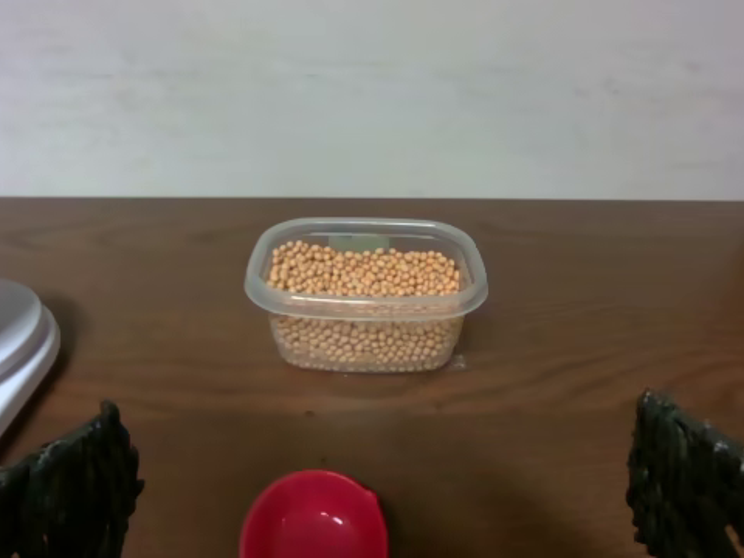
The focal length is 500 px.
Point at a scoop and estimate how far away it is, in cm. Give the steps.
Location: (312, 518)
Opposite edges: (248, 513), (380, 513)
Size in pixels = 380 - 248 = 132 px
True size ≈ 5.9 cm
Distance = focal length × true size / size in pixels = 500 × 5.9 / 132 = 22.3 cm
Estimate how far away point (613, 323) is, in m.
0.408
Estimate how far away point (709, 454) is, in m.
0.072
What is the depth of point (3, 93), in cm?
51.9
